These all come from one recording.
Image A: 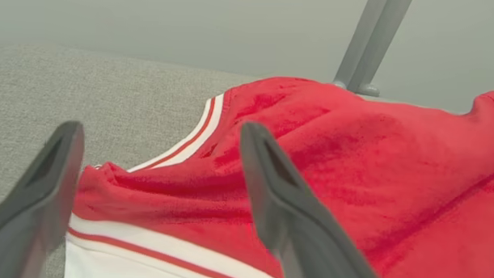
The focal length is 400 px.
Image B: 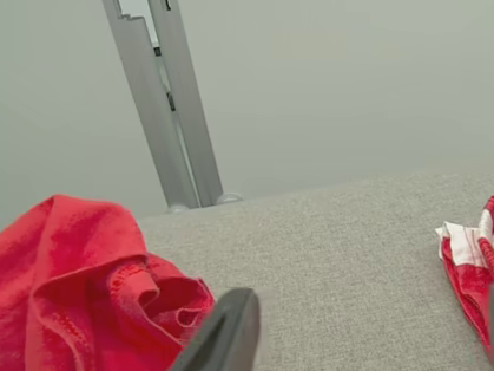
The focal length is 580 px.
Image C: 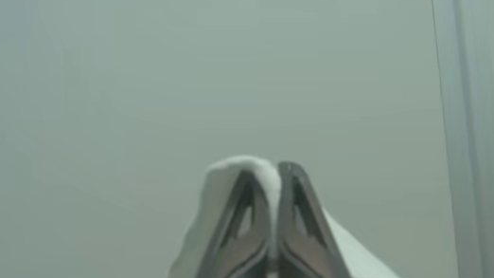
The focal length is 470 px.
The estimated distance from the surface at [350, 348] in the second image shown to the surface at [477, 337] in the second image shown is 6.1 centimeters.
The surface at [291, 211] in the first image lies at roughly 8.3 centimeters from the camera.
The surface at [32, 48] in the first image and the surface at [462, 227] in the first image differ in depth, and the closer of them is the surface at [462, 227] in the first image.
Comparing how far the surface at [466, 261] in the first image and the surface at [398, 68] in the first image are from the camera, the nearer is the surface at [466, 261] in the first image.
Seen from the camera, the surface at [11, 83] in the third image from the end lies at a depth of 30.0 centimeters.
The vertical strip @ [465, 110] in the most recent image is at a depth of 50.1 centimeters.
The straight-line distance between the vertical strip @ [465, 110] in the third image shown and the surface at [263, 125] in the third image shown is 22.9 centimeters.
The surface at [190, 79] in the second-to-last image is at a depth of 72.7 centimeters.
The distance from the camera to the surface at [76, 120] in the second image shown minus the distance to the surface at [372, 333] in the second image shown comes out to 46.2 centimeters.
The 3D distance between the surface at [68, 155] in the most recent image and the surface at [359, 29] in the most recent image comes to 31.3 centimeters.
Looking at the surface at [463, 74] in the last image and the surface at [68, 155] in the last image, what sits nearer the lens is the surface at [68, 155] in the last image.
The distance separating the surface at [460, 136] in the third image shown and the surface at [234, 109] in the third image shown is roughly 24.8 centimeters.
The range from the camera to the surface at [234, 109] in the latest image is 45.4 centimeters.
